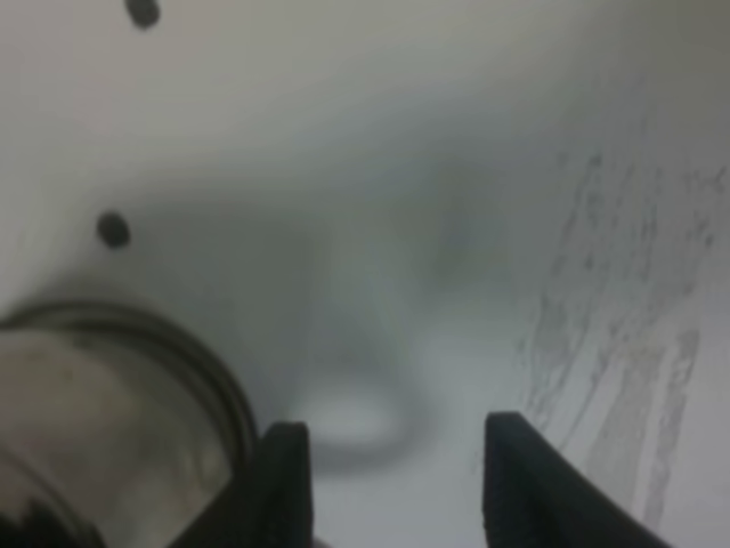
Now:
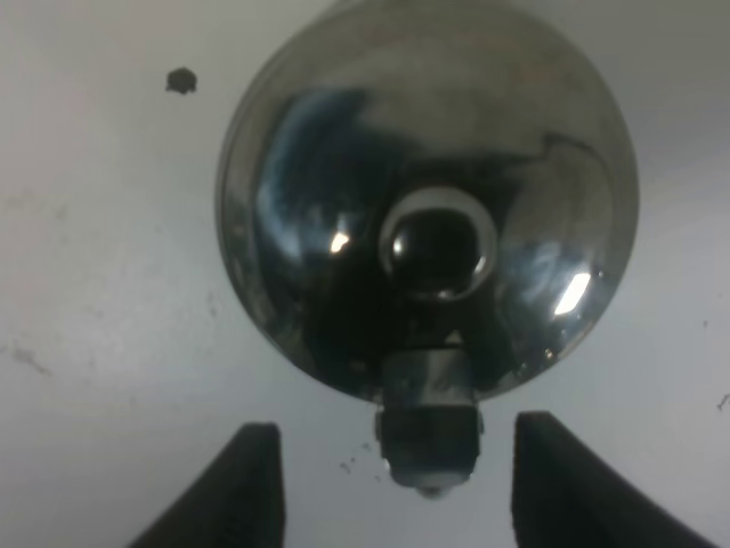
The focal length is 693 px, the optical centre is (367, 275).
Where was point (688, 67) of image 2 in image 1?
[361, 349]
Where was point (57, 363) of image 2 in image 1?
out of view
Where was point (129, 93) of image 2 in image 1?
out of view
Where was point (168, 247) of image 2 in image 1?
out of view
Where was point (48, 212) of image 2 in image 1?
out of view
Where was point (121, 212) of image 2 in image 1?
out of view
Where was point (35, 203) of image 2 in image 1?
out of view
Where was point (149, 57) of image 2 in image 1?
out of view
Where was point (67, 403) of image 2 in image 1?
out of view
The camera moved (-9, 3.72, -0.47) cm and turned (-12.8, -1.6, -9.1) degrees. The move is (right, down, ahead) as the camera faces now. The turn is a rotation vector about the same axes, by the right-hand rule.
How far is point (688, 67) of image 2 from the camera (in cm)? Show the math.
Same point in image 1: (361, 349)
Lens distortion: small
With the camera's turn undone = (361, 349) rotated by (12.8, 1.6, 9.1) degrees = (381, 194)
Disparity in x = 381 - 688 = -307 px
Pixels from centre = 381 - 367 = 14 px
Depth = (focal length * move right - pixels from centre * move ahead) / disparity = (693 * (-9) - 14 * (-0.47)) / (-307) = (-6237 - (-6.58)) / (-307) = -6230.42 / (-307) = 20.3 cm
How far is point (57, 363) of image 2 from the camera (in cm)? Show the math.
Same point in image 1: out of view, so can't triangulate
Estimated depth ≈ 23.6 cm
